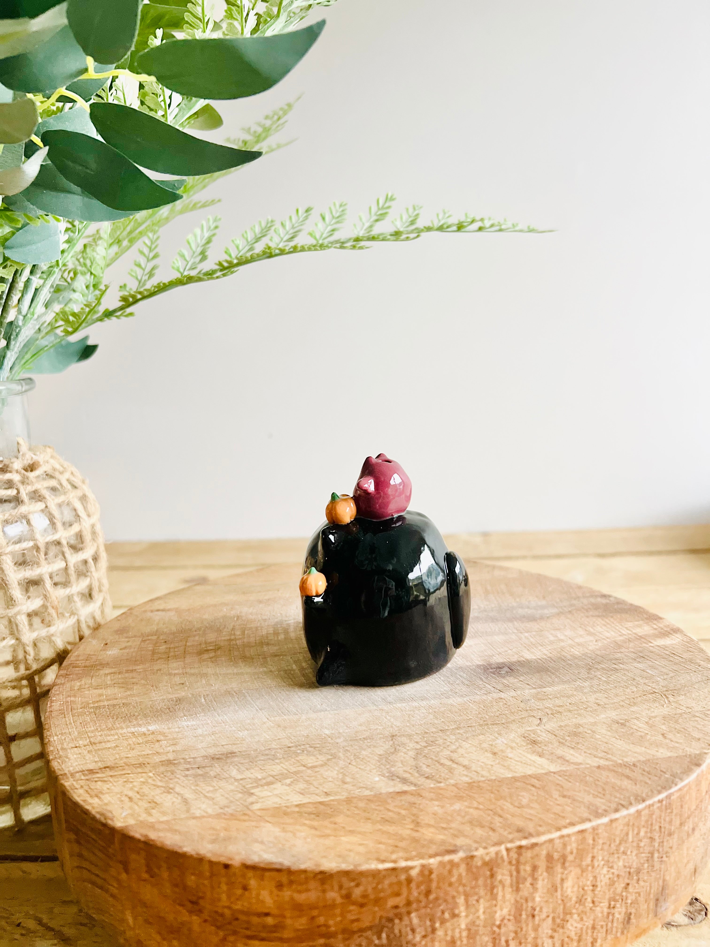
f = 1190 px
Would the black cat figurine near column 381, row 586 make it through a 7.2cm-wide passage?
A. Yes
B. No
A
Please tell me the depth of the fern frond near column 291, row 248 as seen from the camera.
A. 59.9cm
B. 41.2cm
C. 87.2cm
B
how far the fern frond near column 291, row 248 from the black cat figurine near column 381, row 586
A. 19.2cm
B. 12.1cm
B
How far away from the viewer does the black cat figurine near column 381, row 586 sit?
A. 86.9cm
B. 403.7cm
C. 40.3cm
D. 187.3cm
C
